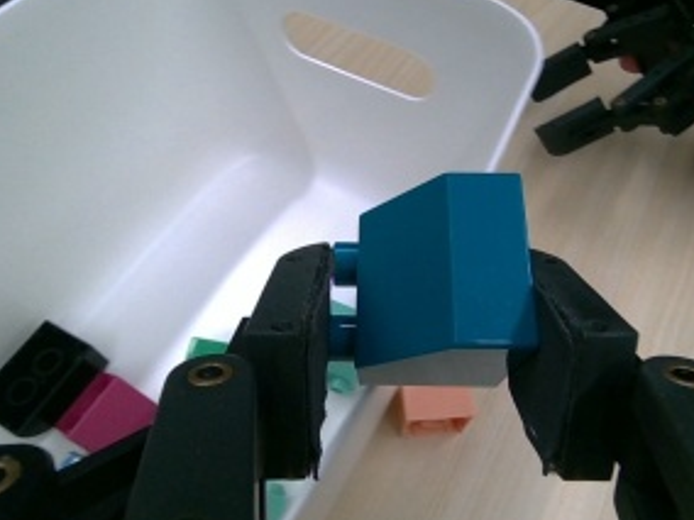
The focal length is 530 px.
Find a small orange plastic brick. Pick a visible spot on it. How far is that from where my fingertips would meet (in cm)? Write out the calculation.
Where the fingertips would meet: pixel (418, 299), depth ≈ 11.4 cm
Small orange plastic brick: pixel (436, 406), depth ≈ 24.3 cm
Ahead = object depth − fingertip depth = 24.3 − 11.4 = 12.9 cm
Right of the fingertips ≈ 1.9 cm
Down from the fingertips ≈ 5.8 cm
Total distance = √(ahead² + right² + down²) = √(12.9² + 1.9² + 5.8²) = 14.3 cm
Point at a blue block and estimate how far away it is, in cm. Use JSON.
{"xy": [443, 269], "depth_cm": 9.2}
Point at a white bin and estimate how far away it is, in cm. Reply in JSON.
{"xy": [113, 147], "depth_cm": 26.2}
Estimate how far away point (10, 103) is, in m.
0.21
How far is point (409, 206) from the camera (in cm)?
10.1
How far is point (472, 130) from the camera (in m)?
0.25
